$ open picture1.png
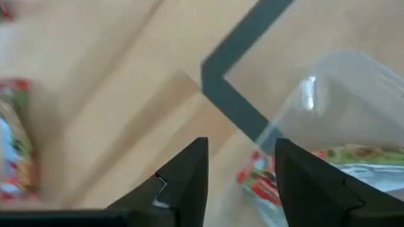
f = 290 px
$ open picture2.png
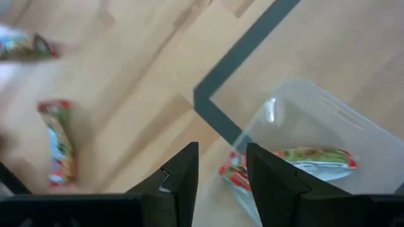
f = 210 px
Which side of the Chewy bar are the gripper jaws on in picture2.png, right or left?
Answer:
right
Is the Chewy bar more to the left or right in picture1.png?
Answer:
left
